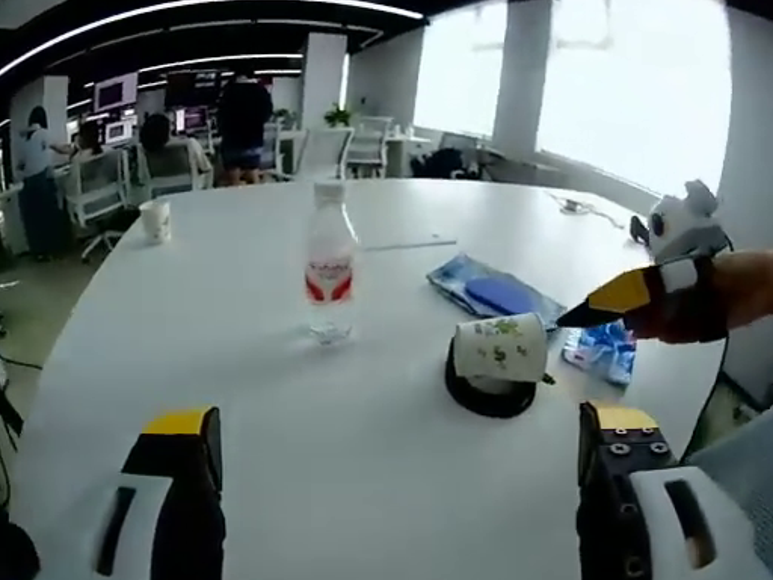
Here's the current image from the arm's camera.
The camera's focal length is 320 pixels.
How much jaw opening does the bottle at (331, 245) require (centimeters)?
4.5cm.
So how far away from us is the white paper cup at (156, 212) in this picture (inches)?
19.9in.
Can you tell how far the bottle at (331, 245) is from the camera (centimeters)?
29.3cm.
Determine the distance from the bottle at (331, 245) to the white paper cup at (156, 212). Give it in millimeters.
473mm.
